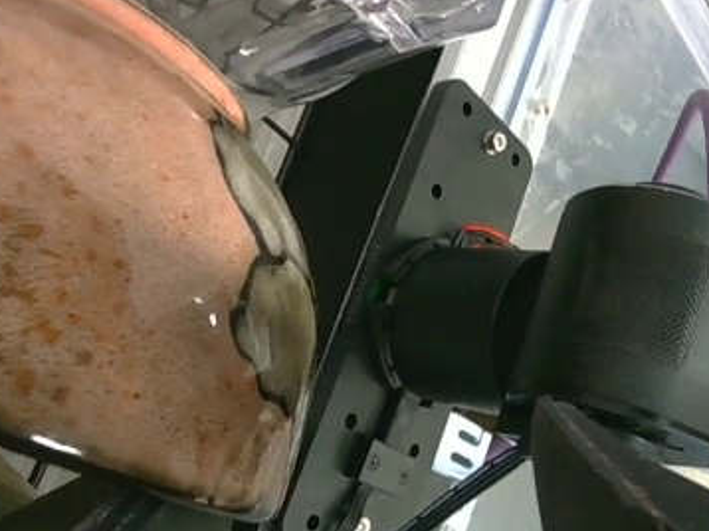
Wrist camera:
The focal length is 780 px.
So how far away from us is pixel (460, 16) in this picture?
17.0cm
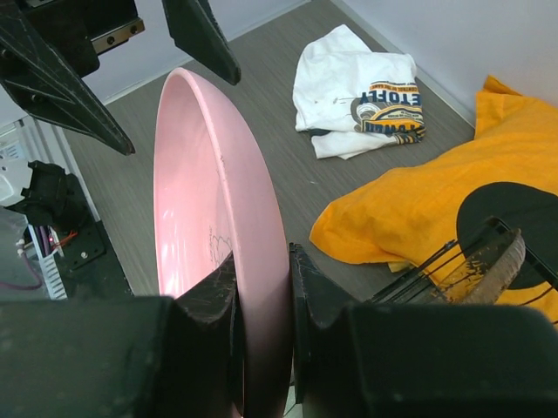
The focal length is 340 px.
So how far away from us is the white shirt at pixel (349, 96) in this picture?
67.5cm
